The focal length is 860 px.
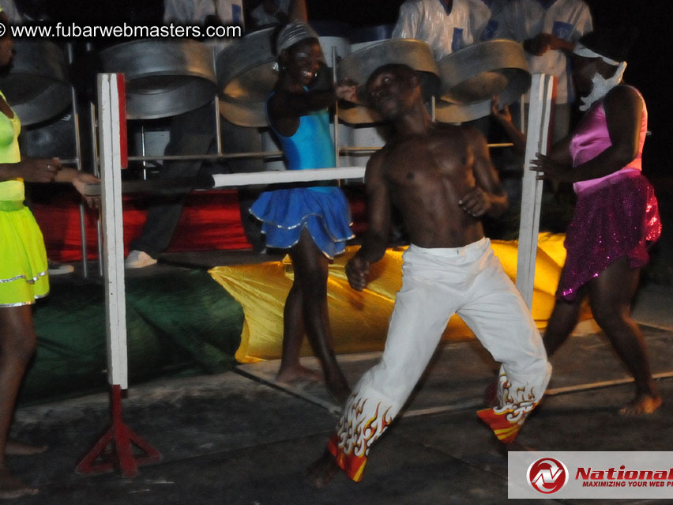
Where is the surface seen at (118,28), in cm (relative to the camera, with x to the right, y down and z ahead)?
(-134, -138, 527)

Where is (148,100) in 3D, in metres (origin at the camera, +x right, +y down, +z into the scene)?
(-0.95, -0.77, 4.36)

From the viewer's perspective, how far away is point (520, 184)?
6.29m

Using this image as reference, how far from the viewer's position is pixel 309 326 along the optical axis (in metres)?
3.83

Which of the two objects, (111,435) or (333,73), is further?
(333,73)

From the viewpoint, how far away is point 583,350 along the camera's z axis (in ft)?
15.4

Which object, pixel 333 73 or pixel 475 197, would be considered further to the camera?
pixel 333 73

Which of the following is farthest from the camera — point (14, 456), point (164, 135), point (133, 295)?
point (164, 135)

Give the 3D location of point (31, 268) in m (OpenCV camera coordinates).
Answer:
(-1.03, 0.05, 2.92)

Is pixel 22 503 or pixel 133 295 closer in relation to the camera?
pixel 22 503

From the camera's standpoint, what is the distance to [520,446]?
319 centimetres

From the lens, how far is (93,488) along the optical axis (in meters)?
2.93

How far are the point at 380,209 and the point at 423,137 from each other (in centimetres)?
29

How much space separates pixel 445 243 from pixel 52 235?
10.7 ft

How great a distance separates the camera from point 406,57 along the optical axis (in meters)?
4.18

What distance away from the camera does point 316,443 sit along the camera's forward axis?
11.0 ft

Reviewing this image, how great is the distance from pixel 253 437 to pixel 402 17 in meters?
3.21

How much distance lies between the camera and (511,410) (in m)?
3.03

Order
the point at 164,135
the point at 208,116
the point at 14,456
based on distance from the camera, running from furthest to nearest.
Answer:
the point at 164,135 → the point at 208,116 → the point at 14,456

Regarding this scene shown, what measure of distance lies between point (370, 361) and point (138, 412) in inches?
52.6

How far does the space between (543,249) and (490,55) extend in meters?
1.50

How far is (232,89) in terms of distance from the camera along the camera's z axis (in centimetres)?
432

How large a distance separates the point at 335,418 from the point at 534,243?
112cm
